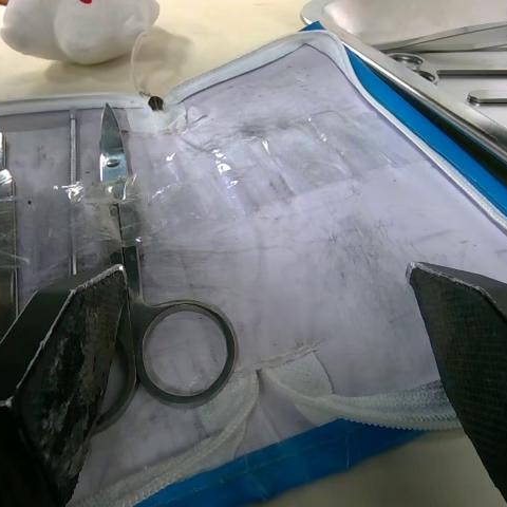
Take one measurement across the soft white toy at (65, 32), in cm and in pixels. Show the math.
True span ~ 7.4 cm
Endpoints: (1, 32), (143, 32)
Span in the image = 143 - 1 = 142 px
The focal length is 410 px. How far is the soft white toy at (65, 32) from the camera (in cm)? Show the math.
Distance = focal length * true span / span in the image = 410 * 7.4 / 142 = 21.4 cm
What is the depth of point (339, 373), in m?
0.095
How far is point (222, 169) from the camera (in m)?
0.145
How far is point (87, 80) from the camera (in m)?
0.223
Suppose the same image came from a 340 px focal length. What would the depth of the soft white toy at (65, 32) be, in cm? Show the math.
Distance = focal length * true span / span in the image = 340 * 7.4 / 142 = 17.7 cm
